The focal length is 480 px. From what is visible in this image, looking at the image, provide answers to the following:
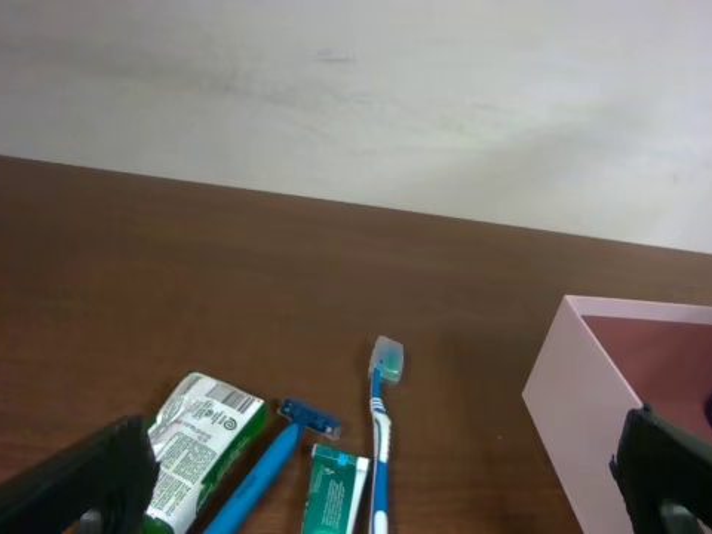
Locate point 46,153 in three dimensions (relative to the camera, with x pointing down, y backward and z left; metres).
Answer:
(-0.140, -0.616, 0.379)

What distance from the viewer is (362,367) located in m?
0.36

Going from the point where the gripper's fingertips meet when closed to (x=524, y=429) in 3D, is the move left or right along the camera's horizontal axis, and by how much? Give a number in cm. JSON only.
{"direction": "right", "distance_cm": 11.1}

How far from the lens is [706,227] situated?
0.63 meters

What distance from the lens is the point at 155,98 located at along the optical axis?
0.58m

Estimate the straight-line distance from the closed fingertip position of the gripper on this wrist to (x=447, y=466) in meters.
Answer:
0.23

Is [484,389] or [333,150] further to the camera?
[333,150]

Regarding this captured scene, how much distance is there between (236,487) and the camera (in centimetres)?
26.7

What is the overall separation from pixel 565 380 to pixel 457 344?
117 mm

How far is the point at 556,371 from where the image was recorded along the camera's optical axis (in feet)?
1.00

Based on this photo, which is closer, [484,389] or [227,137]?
[484,389]

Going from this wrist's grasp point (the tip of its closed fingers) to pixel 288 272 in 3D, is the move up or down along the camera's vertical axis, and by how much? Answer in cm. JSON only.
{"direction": "up", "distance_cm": 2.9}

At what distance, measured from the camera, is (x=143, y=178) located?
2.004 ft

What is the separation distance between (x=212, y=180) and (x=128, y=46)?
170mm

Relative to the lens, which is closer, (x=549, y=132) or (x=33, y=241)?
(x=33, y=241)

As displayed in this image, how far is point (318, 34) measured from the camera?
1.744ft

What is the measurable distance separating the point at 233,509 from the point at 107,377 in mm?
139

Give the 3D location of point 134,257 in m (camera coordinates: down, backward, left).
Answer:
(-0.009, -0.455, 0.202)

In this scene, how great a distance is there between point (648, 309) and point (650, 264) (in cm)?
33.1

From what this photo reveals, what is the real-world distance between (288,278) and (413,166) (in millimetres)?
241

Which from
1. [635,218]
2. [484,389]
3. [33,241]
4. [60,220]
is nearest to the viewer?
[484,389]

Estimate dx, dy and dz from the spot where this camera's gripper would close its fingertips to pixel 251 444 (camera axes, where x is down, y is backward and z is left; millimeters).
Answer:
(72, -197, 68)

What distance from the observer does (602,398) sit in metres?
0.25

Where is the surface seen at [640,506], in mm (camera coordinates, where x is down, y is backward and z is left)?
(44, -84, -52)

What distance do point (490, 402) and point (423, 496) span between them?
0.10m

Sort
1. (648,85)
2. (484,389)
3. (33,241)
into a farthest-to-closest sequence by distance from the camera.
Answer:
(648,85) → (33,241) → (484,389)

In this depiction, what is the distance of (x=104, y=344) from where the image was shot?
351 mm
